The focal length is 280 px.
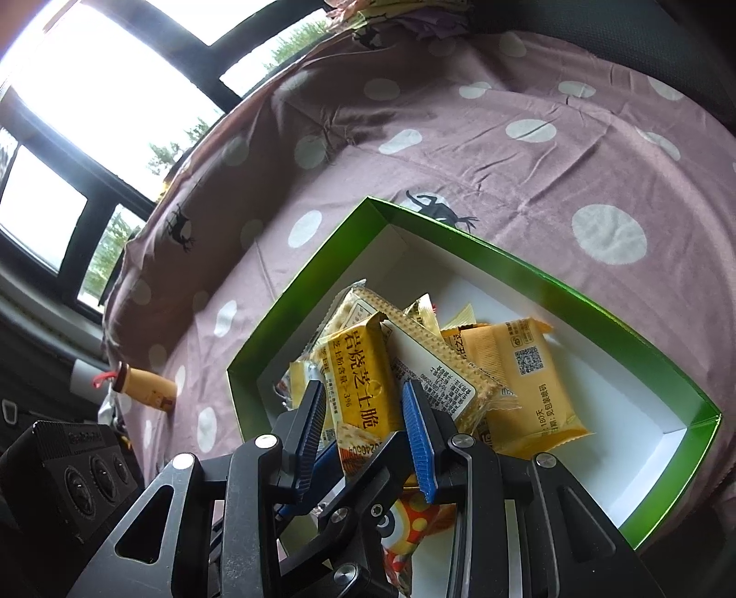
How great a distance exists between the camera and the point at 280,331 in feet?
0.796

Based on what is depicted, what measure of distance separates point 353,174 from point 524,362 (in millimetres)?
364

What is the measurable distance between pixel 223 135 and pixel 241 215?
0.199m

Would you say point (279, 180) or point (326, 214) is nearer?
point (326, 214)

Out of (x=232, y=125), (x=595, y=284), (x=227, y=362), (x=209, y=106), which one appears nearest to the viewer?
(x=595, y=284)

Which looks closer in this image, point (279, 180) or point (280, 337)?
point (280, 337)

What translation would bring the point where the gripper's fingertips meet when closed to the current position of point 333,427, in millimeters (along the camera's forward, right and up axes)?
(11, -18, -22)

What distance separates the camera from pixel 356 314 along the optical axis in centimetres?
15.4

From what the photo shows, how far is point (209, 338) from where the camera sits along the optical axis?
0.438 m

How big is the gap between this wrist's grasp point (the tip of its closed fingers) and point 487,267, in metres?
0.099

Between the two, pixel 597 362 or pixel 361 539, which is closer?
pixel 361 539

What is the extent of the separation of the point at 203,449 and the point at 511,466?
1.354 feet

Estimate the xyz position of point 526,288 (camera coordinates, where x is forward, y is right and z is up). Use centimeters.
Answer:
(13.3, 8.5, 1.4)

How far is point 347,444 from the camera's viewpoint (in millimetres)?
126

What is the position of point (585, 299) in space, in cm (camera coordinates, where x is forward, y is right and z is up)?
(9.1, 9.1, 0.7)

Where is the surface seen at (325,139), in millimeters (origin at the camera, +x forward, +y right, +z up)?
(439, -72, 317)

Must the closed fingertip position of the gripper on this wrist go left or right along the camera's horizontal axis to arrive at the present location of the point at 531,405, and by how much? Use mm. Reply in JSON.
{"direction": "right", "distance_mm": 81}

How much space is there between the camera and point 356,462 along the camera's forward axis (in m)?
0.122

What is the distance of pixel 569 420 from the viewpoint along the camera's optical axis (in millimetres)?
108

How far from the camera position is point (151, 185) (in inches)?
34.95

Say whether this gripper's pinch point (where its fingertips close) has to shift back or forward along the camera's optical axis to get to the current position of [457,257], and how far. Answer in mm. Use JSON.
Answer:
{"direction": "forward", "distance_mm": 57}

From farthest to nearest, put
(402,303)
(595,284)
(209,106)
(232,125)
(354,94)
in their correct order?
1. (209,106)
2. (232,125)
3. (354,94)
4. (402,303)
5. (595,284)

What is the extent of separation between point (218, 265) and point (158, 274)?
0.163 m

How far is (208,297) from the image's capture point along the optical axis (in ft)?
1.769

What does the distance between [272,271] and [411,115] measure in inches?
13.46

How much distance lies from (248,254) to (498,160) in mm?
441

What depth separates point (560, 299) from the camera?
10.9cm
